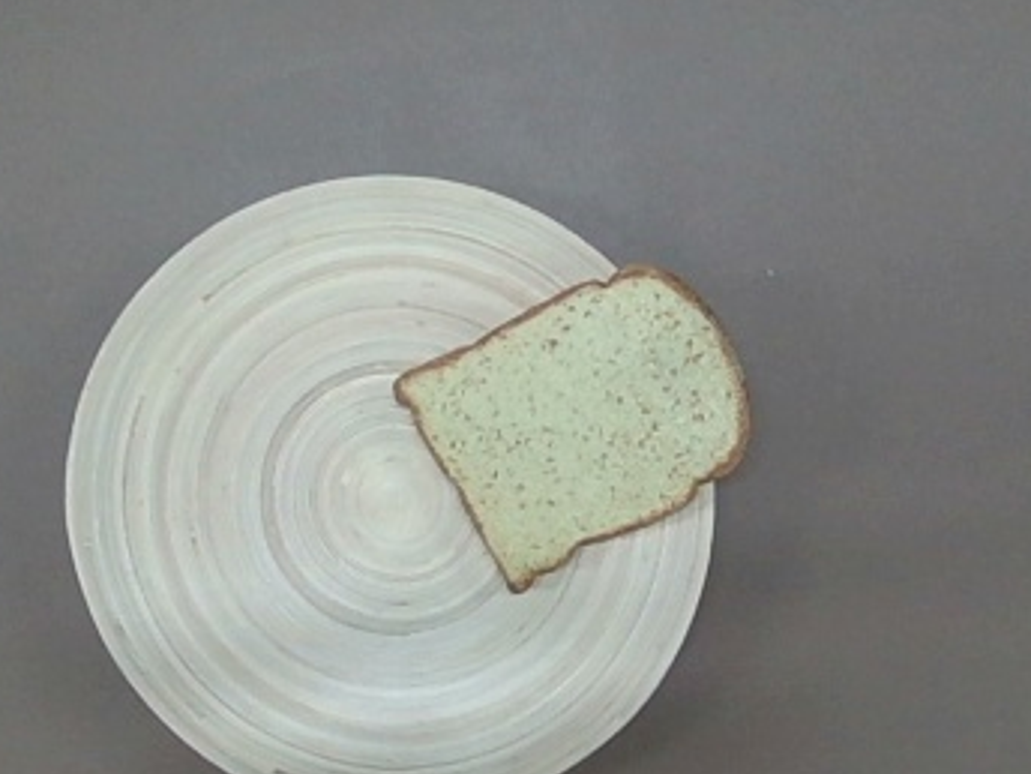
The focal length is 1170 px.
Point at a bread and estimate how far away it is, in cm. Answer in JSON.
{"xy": [579, 424], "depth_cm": 52.2}
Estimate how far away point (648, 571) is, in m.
0.544
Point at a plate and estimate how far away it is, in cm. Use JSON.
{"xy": [277, 583], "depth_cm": 56.7}
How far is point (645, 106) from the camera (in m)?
0.545
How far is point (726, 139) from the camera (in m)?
0.547
